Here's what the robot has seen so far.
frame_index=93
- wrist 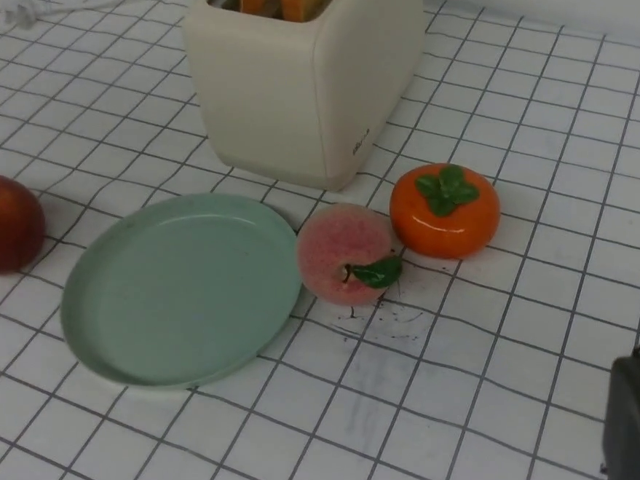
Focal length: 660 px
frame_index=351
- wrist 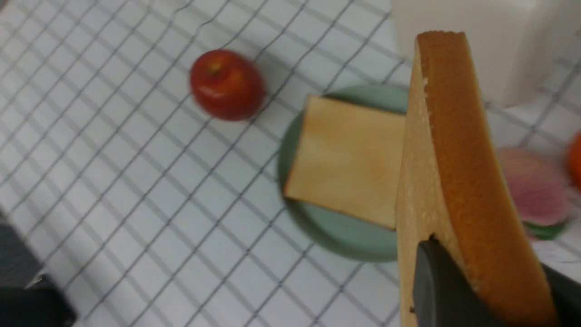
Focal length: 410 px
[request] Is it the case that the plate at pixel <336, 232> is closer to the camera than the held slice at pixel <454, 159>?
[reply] No
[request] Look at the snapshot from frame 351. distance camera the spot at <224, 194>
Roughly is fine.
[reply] 18 inches
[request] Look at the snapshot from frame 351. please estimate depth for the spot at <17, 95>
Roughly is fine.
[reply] 25 inches
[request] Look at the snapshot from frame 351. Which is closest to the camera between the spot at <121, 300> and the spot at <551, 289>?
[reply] The spot at <551, 289>
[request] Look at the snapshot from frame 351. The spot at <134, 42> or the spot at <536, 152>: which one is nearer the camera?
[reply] The spot at <536, 152>
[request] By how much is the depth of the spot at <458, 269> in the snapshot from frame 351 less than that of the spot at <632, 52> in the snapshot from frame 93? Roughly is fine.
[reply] 24 inches
